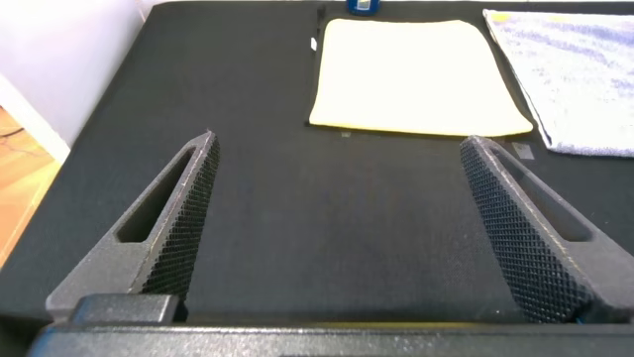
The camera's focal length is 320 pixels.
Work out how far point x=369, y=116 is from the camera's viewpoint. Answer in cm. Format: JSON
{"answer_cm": 45.6}
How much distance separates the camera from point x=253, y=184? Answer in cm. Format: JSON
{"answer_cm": 39.5}
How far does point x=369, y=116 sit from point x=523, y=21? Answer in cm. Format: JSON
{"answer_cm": 44.3}
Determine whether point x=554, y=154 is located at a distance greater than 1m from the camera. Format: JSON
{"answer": false}
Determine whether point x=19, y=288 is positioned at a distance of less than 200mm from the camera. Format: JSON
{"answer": false}
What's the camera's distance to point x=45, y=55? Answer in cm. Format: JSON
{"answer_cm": 41.3}
